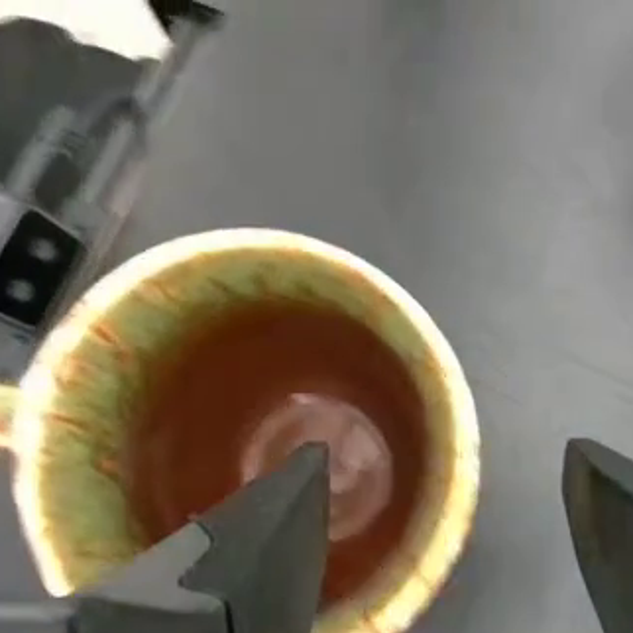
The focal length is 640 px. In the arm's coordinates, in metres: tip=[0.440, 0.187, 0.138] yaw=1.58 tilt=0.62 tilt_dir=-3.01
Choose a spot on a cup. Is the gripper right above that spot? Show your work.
Cup: at (69, 419)
Going straight down, the gripper lands at: (446, 473)
Offset right in the picture ≈ -0.088 m
Offset up in the picture ≈ 0.013 m
Picture right, in the arm's axes = (cos(yaw), sin(yaw)) = (cos(1.58), sin(1.58)) = (-0.009, 1.000)
Picture up, in the arm's axes = (-sin(yaw), cos(yaw)) = (-1.000, -0.009)
Move = offset right · picture right + offset up · picture up = -0.088 · (-0.009, 1.000) + 0.013 · (-1.000, -0.009) = (-0.012, -0.088) m
New position = tip + move = (0.440, 0.187) + (-0.012, -0.088) = (0.428, 0.099) m
Distance to move = √((-0.012)² + (-0.088)²) = 0.089 m
Lined up (within 0.02 m)? 0.089 ≥ 0.02, so no
